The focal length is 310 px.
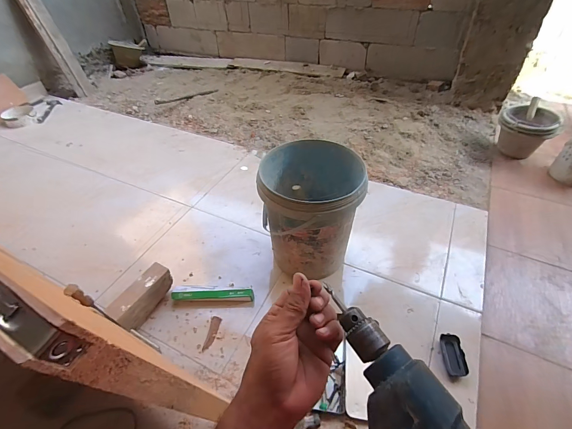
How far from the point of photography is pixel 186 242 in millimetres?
1158

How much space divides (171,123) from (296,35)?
1.153 metres

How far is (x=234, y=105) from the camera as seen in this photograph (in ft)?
6.265

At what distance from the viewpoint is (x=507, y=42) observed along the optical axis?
1.611 meters

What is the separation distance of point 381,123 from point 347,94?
1.222 feet

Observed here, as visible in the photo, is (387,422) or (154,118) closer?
(387,422)

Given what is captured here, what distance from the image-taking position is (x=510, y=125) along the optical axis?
1484 mm

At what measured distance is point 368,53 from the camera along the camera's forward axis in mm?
2170

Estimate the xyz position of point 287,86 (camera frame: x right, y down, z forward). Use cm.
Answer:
(1.3, -85.8, 206.6)

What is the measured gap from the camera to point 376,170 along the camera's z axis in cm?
146.1

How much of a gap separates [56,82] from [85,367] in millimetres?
2524

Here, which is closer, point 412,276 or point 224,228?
point 412,276

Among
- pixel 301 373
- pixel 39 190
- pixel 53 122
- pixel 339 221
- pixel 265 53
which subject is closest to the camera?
pixel 301 373

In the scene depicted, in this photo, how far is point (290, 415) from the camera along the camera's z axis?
0.297 meters

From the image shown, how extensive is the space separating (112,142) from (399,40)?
6.219 feet

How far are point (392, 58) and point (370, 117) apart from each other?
67.2 centimetres

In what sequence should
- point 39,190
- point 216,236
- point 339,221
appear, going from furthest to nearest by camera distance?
point 39,190 → point 216,236 → point 339,221

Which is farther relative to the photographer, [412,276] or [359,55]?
[359,55]

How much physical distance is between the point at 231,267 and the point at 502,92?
1882 millimetres

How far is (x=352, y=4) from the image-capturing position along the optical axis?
6.645ft

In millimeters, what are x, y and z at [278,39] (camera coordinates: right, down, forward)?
(-57, -1318, 2323)

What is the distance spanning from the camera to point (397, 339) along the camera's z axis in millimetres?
880

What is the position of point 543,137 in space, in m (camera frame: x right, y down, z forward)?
(1.238, -0.369, 1.480)
